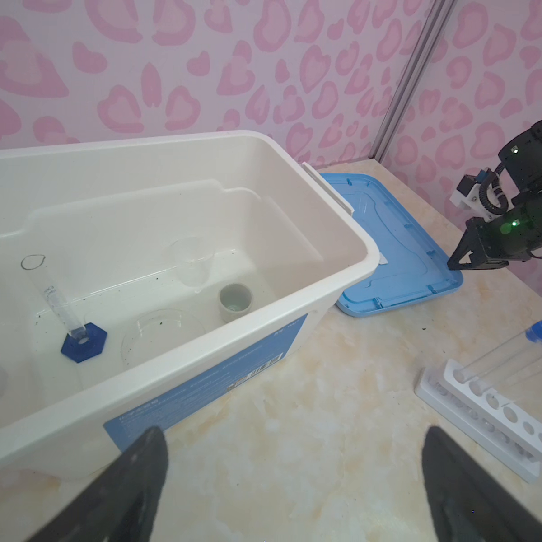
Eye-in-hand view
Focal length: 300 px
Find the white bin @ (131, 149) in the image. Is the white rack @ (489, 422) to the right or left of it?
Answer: Right
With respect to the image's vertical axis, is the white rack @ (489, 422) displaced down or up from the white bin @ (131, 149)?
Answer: Down
